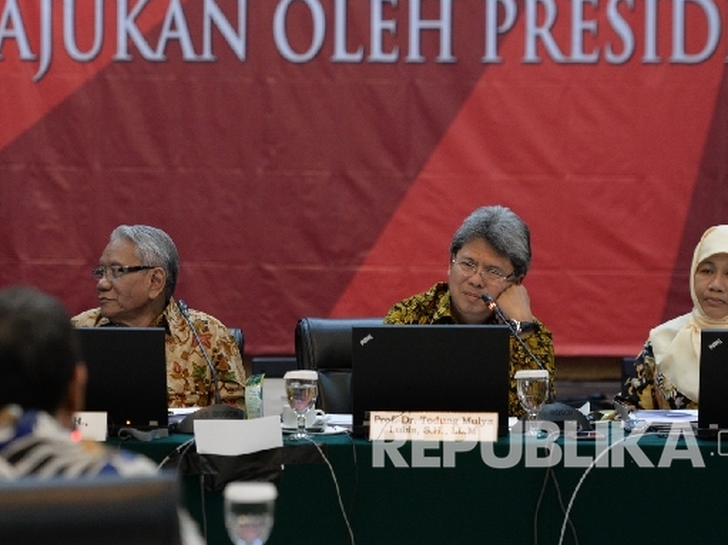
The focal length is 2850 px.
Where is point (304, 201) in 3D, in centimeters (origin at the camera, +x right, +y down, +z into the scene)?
(-21, -25, 1003)

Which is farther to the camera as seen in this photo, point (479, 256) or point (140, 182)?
point (140, 182)

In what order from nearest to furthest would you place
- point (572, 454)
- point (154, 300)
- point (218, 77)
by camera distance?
point (572, 454)
point (154, 300)
point (218, 77)

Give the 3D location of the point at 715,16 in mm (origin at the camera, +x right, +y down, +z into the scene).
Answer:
(1227, -895, 9973)

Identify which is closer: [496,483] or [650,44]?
[496,483]

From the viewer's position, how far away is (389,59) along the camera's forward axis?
32.7 ft

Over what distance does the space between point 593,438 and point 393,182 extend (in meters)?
4.21

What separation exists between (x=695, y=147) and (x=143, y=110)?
1939 mm

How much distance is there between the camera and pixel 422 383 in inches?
224

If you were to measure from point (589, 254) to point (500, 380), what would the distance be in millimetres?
4435

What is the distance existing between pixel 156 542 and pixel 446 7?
7.42 meters

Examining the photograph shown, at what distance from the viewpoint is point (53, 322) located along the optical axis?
117 inches

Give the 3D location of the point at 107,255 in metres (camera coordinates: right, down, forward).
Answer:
(-0.65, -0.04, 7.18)

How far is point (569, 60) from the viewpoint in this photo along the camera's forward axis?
10015 mm

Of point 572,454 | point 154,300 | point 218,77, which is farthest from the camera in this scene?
point 218,77

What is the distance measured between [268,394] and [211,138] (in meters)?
3.85

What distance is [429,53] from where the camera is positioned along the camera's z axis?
32.7 feet

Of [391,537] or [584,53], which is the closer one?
[391,537]

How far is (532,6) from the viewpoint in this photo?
996 cm

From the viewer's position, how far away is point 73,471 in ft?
9.44

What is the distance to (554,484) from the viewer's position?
5693 mm

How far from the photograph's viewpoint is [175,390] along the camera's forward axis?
709 centimetres

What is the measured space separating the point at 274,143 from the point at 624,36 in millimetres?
1284
